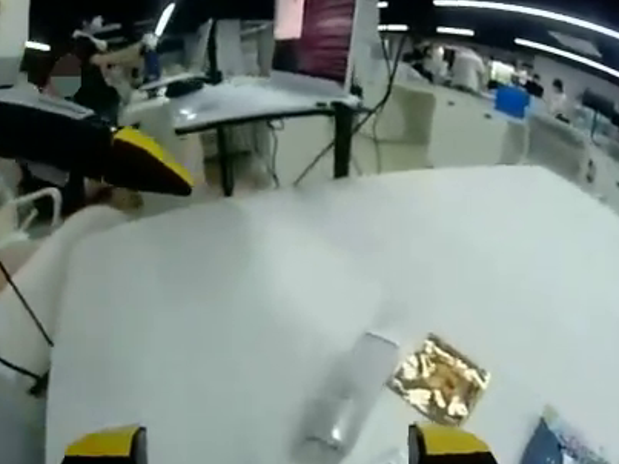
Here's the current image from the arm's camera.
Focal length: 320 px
Q1. Distance of point (326, 261) from the lens? Give it in cm. Round it.
A1. 33cm.

Q2. Distance of point (243, 40) from the lens? Give it in cm. Round it.
A2. 423cm.

Q3. Distance of point (255, 383) from the lens? Give it in cm. Round it.
A3. 20cm.

Q4. Distance of point (74, 232) from the lens? Give it in cm. Round it.
A4. 54cm.

Q5. Distance of point (243, 96) from the lens? Give it in cm. Round it.
A5. 51cm.

Q6. Distance of point (400, 364) from the lens? Give it in cm. Round it.
A6. 22cm.

Q7. Tell me the distance from the camera to point (312, 271). Give it in cm. Round it.
A7. 31cm.

